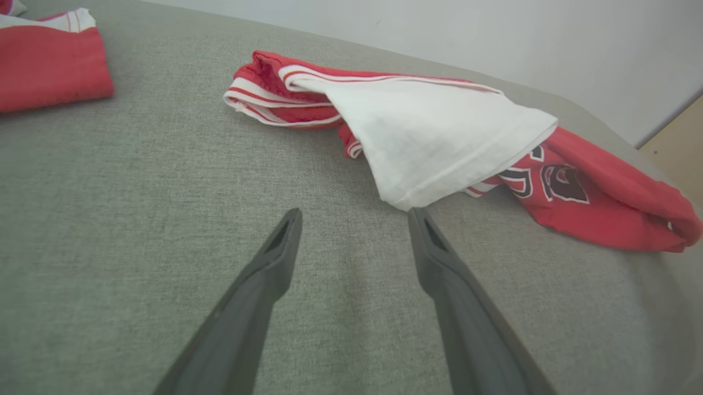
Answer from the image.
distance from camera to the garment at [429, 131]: 14.7cm.
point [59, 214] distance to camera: 11.4cm.
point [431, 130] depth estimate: 14.8cm.
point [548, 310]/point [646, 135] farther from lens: Point [646, 135].
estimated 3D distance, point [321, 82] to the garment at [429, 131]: 6.5cm.
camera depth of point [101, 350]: 9.6cm.
